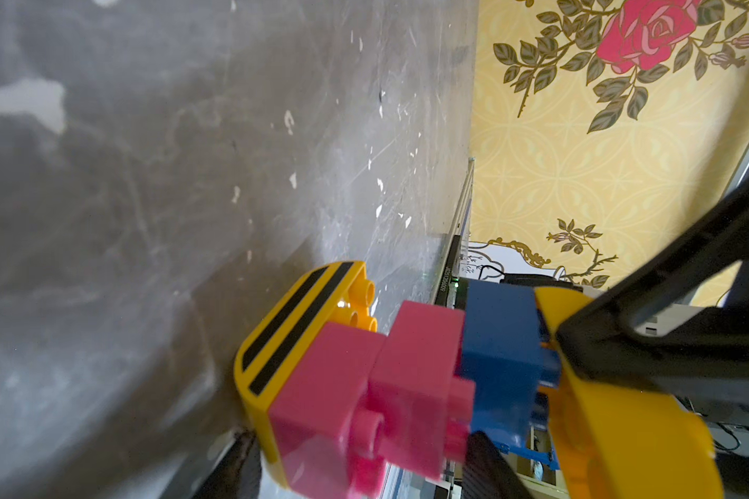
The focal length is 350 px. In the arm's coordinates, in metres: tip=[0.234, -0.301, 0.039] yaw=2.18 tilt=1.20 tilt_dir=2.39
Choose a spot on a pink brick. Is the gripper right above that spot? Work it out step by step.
Pink brick: at (320, 411)
Where the gripper would land: (352, 451)
Error right in the image ≈ -0.012 m
Error up in the image ≈ 0.020 m
Image right, in the arm's axes = (cos(yaw), sin(yaw)) = (cos(2.18), sin(2.18)) = (-0.572, 0.820)
Image up, in the arm's axes = (-sin(yaw), cos(yaw)) = (-0.820, -0.572)
Move = error right · image right + error up · image up = -0.012 · (-0.572, 0.820) + 0.020 · (-0.820, -0.572) = (-0.010, -0.021) m
New position = tip + move = (0.234, -0.301) + (-0.010, -0.021) = (0.224, -0.322) m
Length of the move = √((-0.010)² + (-0.021)²) = 0.023 m
Lined up (within 0.02 m)? 0.023 ≥ 0.02, so no
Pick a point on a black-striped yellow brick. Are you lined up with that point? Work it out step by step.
Black-striped yellow brick: at (281, 341)
Where the gripper would land: (352, 451)
Error right in the image ≈ 0.002 m
Error up in the image ≈ 0.026 m
Image right, in the arm's axes = (cos(yaw), sin(yaw)) = (cos(2.18), sin(2.18)) = (-0.572, 0.820)
Image up, in the arm's axes = (-sin(yaw), cos(yaw)) = (-0.820, -0.572)
Move = error right · image right + error up · image up = 0.002 · (-0.572, 0.820) + 0.026 · (-0.820, -0.572) = (-0.022, -0.013) m
New position = tip + move = (0.234, -0.301) + (-0.022, -0.013) = (0.212, -0.314) m
Length of the move = √((-0.022)² + (-0.013)²) = 0.026 m
Lined up (within 0.02 m)? 0.026 ≥ 0.02, so no
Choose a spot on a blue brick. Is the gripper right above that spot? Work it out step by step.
Blue brick: at (497, 349)
Where the gripper would land: (352, 451)
Error right in the image ≈ 0.017 m
Error up in the image ≈ 0.027 m
Image right, in the arm's axes = (cos(yaw), sin(yaw)) = (cos(2.18), sin(2.18)) = (-0.572, 0.820)
Image up, in the arm's axes = (-sin(yaw), cos(yaw)) = (-0.820, -0.572)
Move = error right · image right + error up · image up = 0.017 · (-0.572, 0.820) + 0.027 · (-0.820, -0.572) = (-0.032, -0.002) m
New position = tip + move = (0.234, -0.301) + (-0.032, -0.002) = (0.202, -0.303) m
Length of the move = √((-0.032)² + (-0.002)²) = 0.032 m
Lined up (within 0.02 m)? 0.032 ≥ 0.02, so no
